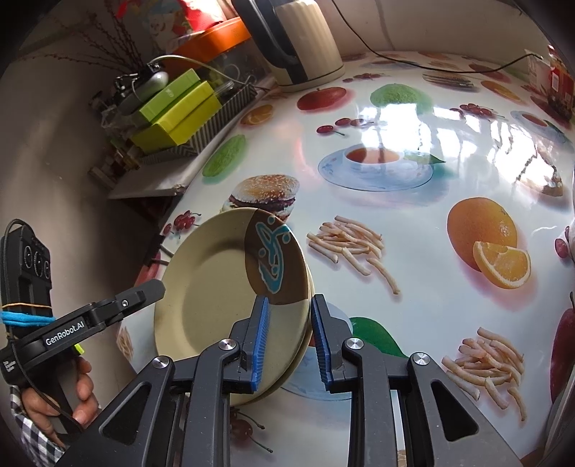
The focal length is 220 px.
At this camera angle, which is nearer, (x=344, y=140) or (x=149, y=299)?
(x=149, y=299)

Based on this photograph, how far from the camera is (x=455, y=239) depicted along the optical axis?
122 millimetres

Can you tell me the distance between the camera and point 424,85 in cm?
21.7

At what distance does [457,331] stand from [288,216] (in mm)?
162

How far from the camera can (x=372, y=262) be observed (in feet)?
0.47

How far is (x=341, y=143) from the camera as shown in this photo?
21.6 centimetres

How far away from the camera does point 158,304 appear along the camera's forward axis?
0.544 feet

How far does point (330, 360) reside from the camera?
7.0 centimetres

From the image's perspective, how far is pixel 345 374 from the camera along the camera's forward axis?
0.06 meters

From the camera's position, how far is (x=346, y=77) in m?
0.31

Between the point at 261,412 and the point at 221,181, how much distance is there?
10.30 inches

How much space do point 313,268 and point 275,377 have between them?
84 mm

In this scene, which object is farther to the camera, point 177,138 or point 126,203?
point 126,203

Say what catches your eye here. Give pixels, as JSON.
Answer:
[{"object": "cream kettle", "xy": [294, 40]}]

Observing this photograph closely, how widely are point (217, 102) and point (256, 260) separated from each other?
43.3 cm

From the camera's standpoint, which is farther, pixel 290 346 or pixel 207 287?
pixel 207 287

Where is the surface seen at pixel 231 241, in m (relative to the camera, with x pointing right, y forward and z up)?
(-0.043, 0.166, 0.002)

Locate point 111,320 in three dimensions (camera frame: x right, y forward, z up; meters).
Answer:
(-0.126, 0.115, -0.055)
